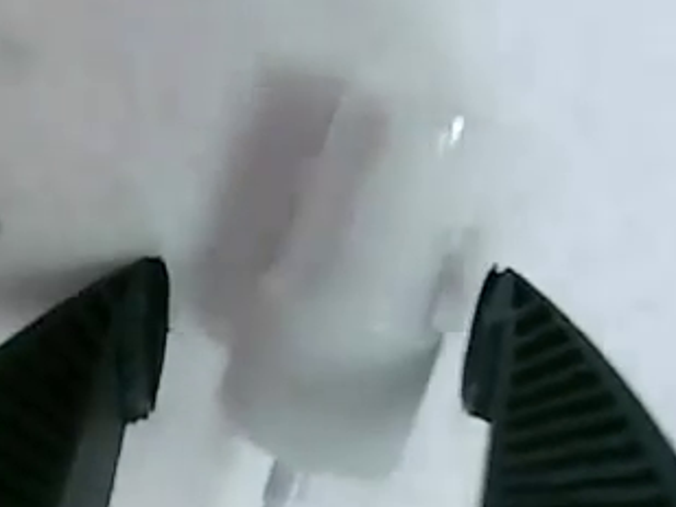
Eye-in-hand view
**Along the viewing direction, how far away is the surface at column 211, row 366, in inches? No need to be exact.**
around 6 in

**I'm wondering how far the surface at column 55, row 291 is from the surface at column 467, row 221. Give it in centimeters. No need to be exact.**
around 6 cm

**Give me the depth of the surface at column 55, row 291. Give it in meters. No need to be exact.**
around 0.14 m

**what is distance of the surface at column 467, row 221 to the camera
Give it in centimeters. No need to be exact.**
around 15 cm

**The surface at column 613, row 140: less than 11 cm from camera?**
no

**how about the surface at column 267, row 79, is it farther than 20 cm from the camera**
no

